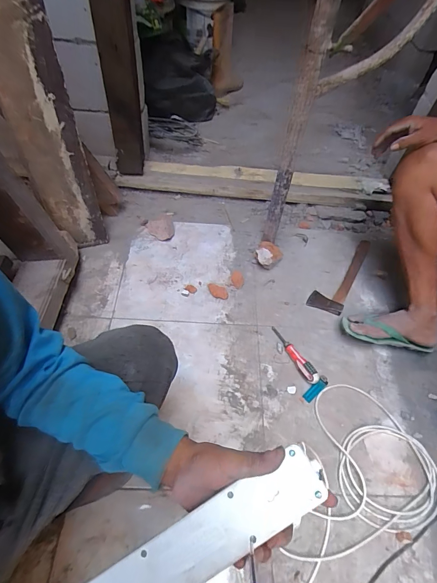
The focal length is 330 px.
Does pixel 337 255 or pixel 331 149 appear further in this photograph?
pixel 331 149

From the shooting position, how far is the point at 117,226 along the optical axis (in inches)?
44.43

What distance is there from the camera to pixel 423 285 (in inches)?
32.87

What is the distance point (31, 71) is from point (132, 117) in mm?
310

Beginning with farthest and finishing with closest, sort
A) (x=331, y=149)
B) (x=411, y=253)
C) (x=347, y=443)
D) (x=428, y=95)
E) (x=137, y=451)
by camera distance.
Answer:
(x=331, y=149)
(x=428, y=95)
(x=411, y=253)
(x=347, y=443)
(x=137, y=451)

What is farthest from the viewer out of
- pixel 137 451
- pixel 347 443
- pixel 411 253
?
pixel 411 253

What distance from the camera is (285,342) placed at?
2.915 feet

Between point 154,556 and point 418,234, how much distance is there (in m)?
0.84

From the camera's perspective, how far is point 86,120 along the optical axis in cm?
115.5

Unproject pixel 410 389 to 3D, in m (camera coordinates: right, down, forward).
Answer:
(0.485, 0.247, 0.843)

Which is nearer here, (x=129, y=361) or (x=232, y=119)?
(x=129, y=361)

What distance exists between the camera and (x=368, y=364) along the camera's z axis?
86.5 cm

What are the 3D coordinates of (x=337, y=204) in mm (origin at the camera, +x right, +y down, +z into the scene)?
(428, -314, 1204)

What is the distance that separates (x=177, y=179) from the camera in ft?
3.90

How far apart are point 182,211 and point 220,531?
3.341 feet

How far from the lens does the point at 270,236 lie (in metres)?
1.03

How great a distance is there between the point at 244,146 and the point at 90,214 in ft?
2.61

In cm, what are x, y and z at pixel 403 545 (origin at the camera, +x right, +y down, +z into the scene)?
(35.9, 49.4, 64.9)

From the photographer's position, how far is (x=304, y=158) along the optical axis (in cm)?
147.0

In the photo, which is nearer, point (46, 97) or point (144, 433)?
point (144, 433)

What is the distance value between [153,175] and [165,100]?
471mm

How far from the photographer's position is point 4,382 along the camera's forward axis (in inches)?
14.73

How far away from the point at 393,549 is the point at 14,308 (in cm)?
78.8
